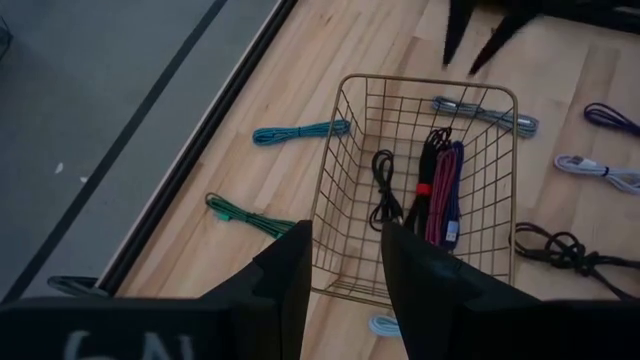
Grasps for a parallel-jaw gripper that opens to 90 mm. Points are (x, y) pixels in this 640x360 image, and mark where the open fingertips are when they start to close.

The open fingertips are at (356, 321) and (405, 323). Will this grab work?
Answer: Yes

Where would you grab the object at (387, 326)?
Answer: [[360, 322], [401, 327]]

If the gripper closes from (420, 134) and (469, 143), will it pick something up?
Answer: No

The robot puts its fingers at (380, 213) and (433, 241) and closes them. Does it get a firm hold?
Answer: No

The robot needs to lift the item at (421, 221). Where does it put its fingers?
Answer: [[410, 176], [466, 187]]

